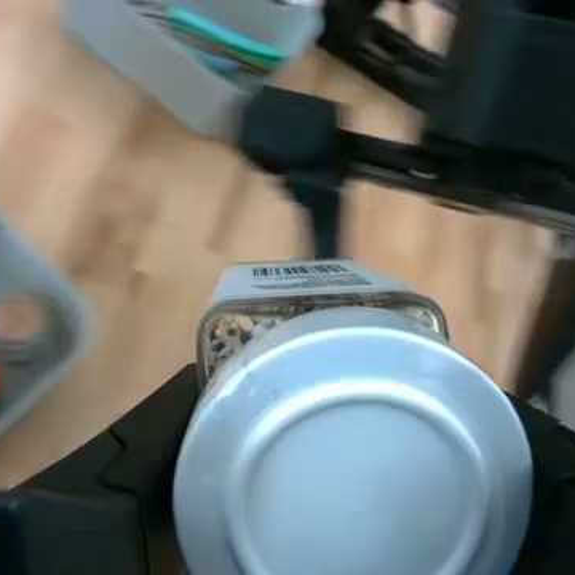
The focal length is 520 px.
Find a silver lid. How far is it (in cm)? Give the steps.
Location: (353, 471)
Edges: (184, 441), (524, 441)
Span in the image = 524 − 184 = 340 px
Physical span ≈ 4.4 cm
Distance = focal length × physical span ÷ span in the image = 520 × 4.4 ÷ 340 = 6.7 cm
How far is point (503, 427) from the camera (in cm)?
6.5
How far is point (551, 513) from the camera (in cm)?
6.0
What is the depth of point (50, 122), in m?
0.413
